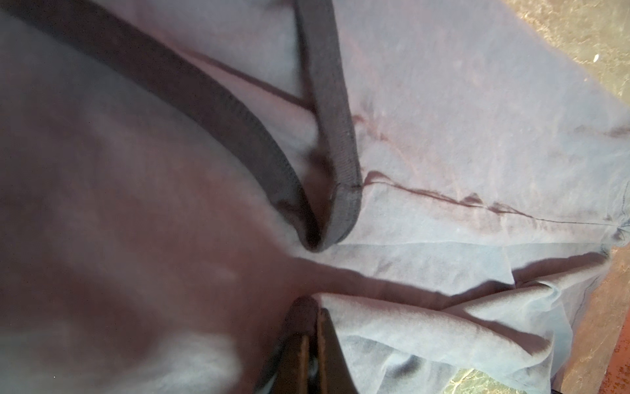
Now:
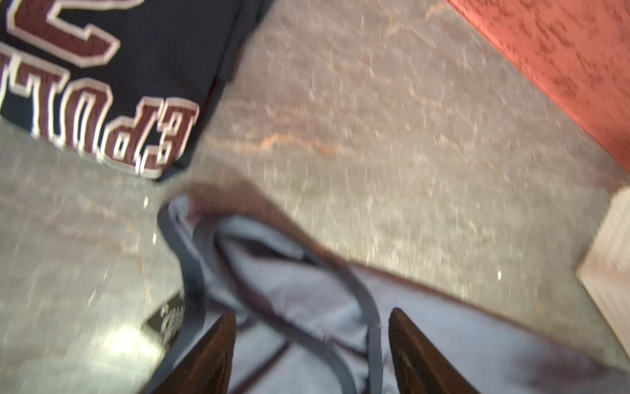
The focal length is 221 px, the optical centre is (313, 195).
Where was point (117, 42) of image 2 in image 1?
out of view
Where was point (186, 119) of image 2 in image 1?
out of view
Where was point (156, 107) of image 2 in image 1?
out of view
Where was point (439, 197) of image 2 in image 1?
out of view
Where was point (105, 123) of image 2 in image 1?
out of view
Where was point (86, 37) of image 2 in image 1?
out of view
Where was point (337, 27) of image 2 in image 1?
out of view
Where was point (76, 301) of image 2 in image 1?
out of view
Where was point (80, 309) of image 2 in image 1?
out of view
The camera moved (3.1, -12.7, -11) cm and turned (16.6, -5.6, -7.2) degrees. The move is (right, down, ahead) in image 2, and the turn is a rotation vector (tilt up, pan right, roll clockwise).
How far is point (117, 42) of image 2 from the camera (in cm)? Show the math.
Match in image 1: out of view, so can't triangulate
Depth by eye ≈ 16.5 cm
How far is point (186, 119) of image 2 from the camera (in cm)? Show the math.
Match in image 1: out of view, so can't triangulate
Depth by eye ≈ 17.1 cm
